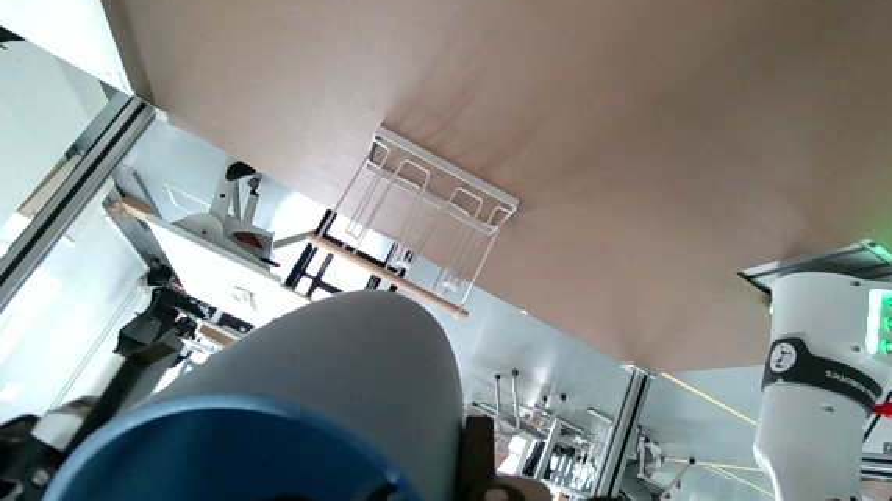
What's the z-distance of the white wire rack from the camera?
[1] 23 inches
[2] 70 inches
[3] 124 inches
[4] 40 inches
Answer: [4] 40 inches
